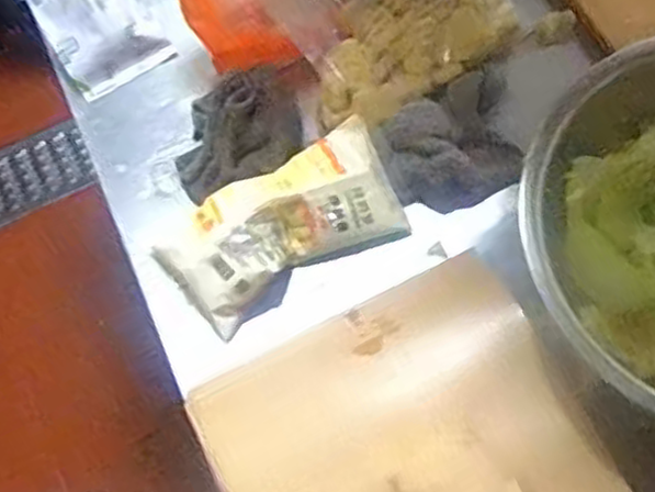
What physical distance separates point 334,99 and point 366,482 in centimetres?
38.0

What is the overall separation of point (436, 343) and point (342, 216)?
0.15m

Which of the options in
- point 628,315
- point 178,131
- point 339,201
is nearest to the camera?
point 628,315

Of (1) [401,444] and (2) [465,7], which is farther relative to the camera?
(2) [465,7]

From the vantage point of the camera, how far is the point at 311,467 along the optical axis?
731 millimetres

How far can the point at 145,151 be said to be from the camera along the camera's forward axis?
866mm

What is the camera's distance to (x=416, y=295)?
2.474ft

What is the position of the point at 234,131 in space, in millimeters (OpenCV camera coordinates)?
(-93, -117, 837)

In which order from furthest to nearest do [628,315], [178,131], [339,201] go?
[178,131]
[339,201]
[628,315]

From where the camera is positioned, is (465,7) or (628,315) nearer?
(628,315)

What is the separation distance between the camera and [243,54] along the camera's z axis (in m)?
0.88

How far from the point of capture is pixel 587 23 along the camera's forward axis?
92.0 centimetres

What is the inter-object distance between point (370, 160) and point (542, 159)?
17.4cm

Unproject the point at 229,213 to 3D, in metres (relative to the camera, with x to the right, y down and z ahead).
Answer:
(-0.091, -0.030, 0.772)

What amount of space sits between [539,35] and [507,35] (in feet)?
0.20

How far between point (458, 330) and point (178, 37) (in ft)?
1.50

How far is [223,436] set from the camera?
29.03 inches

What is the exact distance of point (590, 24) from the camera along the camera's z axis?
918 mm

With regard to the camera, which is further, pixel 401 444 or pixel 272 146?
pixel 272 146

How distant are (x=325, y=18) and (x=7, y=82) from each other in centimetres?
134.2

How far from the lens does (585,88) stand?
718 mm

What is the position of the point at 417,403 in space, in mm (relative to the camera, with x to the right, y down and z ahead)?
(85, 148, 732)

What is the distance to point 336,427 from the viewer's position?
2.418 ft
